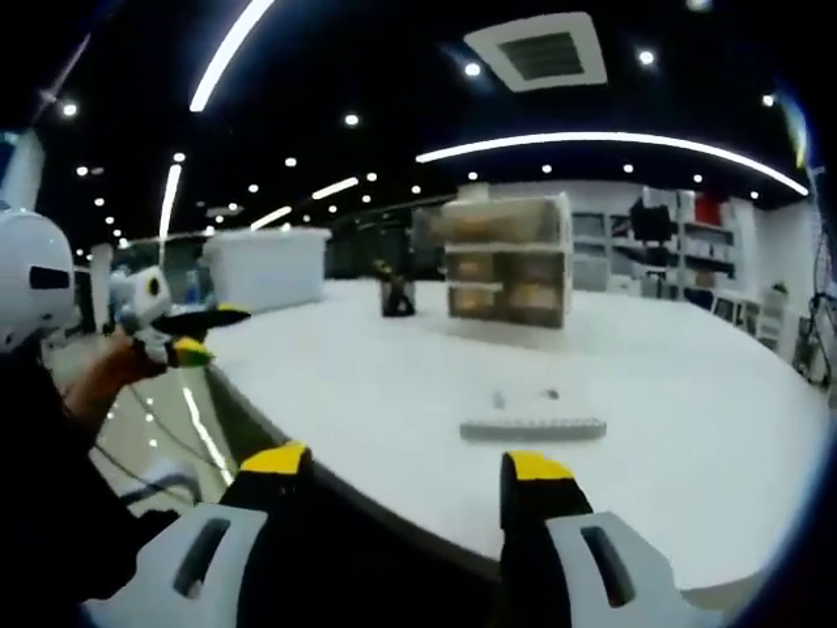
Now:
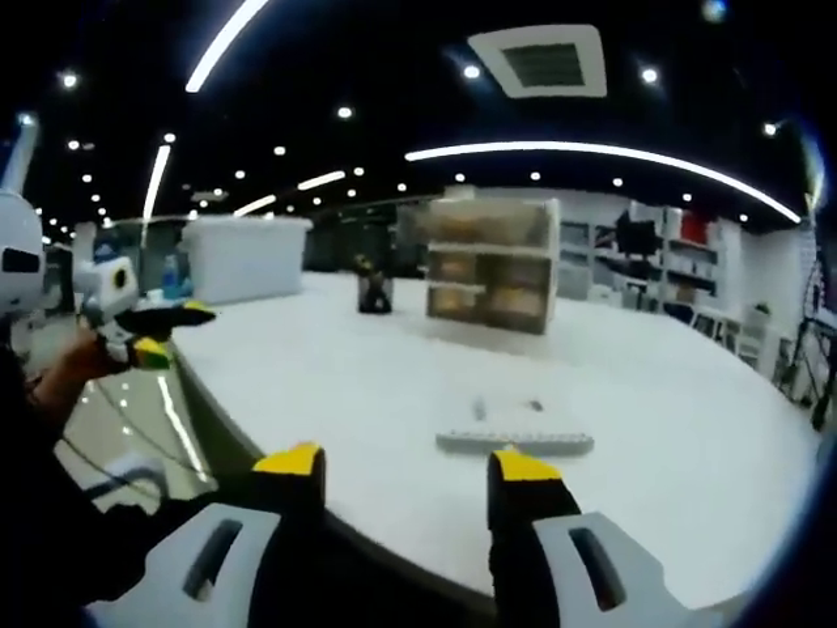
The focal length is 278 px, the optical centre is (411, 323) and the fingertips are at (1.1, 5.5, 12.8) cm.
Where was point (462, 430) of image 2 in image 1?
[480, 419]
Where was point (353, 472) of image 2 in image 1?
[383, 462]
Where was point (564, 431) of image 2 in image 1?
[578, 416]
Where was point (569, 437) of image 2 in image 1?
[582, 422]
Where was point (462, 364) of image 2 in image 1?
[482, 360]
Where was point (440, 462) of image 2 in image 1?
[462, 449]
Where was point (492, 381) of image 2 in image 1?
[510, 374]
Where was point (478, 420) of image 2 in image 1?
[496, 409]
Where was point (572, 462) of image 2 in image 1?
[584, 445]
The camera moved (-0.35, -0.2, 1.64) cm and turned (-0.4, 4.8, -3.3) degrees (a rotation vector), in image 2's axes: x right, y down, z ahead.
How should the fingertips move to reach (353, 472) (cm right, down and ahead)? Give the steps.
Same point in image 1: (383, 462)
Lens distortion: too large to triangulate
Estimated depth ≈ 14.5 cm
Right of the camera ≈ -3.4 cm
Down from the camera ≈ 8.9 cm
Offset = (right, down, depth) - fingertips = (-3.4, 8.9, 14.5) - (1.1, 5.5, 12.8) = (-4.5, 3.4, 1.7) cm
Between the fingers? no
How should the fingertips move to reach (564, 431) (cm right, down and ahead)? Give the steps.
Same point in image 1: (578, 416)
Lens distortion: too large to triangulate
Estimated depth ≈ 16.3 cm
Right of the camera ≈ 10.8 cm
Down from the camera ≈ 7.6 cm
Offset = (right, down, depth) - fingertips = (10.8, 7.6, 16.3) - (1.1, 5.5, 12.8) = (9.7, 2.1, 3.5) cm
Between the fingers? no
